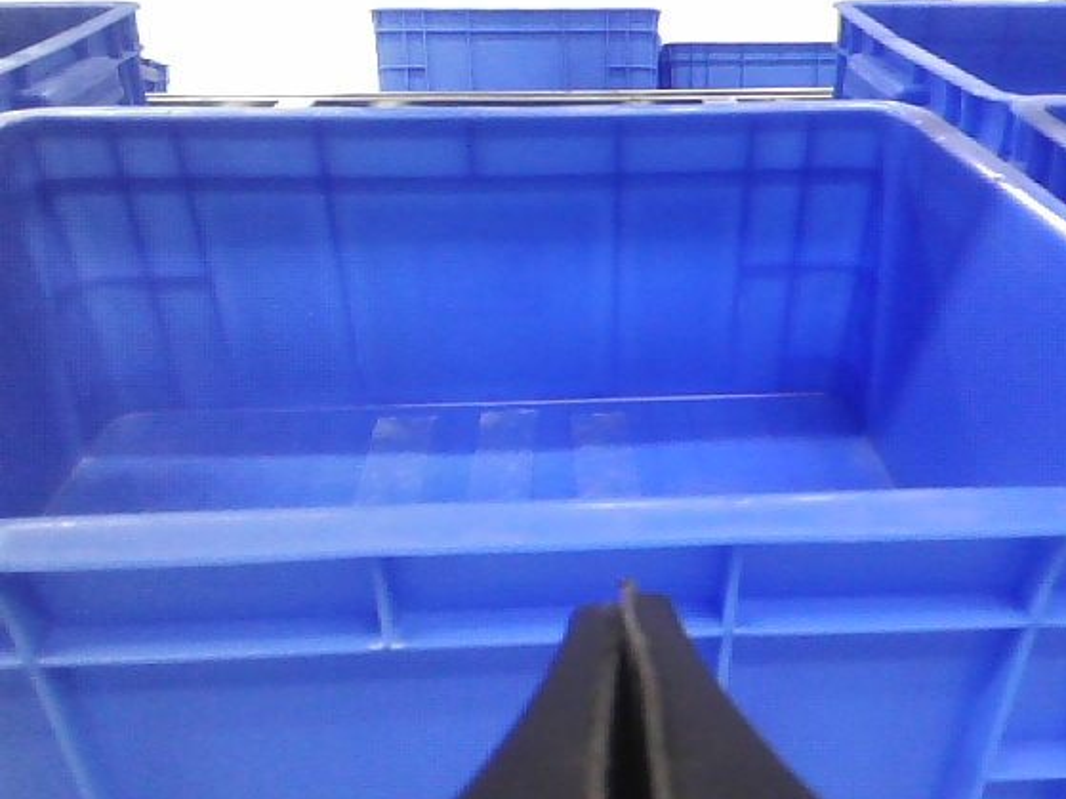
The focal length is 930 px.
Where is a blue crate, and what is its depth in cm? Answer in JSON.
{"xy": [430, 48], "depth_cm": 104.8}
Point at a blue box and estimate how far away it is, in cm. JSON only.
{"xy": [967, 48], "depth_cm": 68.5}
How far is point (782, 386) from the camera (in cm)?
48.5
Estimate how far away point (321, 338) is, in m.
0.457
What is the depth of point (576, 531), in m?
0.173
